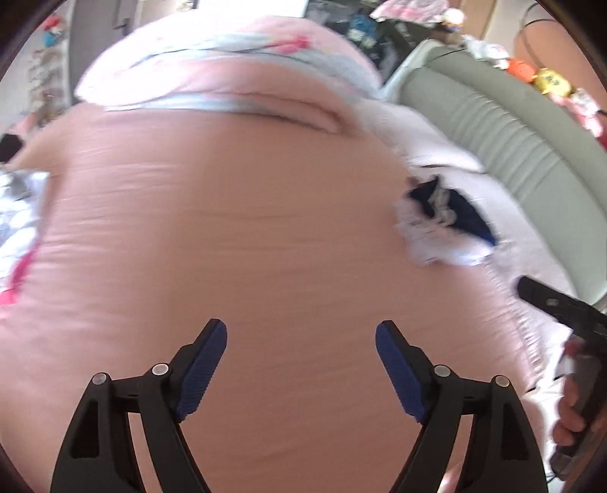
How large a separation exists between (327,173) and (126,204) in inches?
14.68

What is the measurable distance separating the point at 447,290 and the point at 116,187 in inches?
23.21

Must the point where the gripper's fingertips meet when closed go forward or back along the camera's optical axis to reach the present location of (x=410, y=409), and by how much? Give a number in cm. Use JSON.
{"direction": "back", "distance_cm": 6.5}

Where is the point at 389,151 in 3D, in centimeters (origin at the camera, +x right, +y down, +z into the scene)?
(27.2, -32.8, 62.6)

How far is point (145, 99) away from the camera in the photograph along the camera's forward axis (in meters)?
0.460

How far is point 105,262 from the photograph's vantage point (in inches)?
8.92

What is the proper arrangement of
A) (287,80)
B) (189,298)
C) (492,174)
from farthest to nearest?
(492,174)
(287,80)
(189,298)

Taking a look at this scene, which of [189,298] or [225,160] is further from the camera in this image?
[225,160]

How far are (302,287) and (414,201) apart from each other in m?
0.245

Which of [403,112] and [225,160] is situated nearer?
[225,160]

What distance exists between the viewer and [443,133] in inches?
32.39

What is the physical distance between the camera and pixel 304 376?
0.212 metres

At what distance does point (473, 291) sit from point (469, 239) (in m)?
0.098

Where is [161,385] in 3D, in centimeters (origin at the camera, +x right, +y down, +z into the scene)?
(-4.7, 4.3, 6.2)

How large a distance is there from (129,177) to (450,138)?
3.790 feet

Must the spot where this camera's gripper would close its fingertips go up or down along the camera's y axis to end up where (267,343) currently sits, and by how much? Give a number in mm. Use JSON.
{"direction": "down", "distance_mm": 50}

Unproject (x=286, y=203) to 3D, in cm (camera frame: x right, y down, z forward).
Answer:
(-2.1, -8.8, 36.3)

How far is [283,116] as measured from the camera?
59.8 centimetres

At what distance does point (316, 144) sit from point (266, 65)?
26.4 cm

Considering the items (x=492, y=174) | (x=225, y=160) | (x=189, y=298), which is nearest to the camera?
(x=189, y=298)

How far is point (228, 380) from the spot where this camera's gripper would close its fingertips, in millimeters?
120

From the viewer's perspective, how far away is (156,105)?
0.514 metres

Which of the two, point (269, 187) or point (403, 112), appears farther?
point (403, 112)

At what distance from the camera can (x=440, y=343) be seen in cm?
26.5

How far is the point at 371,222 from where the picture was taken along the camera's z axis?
1.256 ft

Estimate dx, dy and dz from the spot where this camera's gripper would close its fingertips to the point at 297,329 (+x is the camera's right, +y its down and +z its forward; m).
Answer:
(-0.002, 0.039, 0.112)

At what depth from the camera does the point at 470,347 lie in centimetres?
26.8
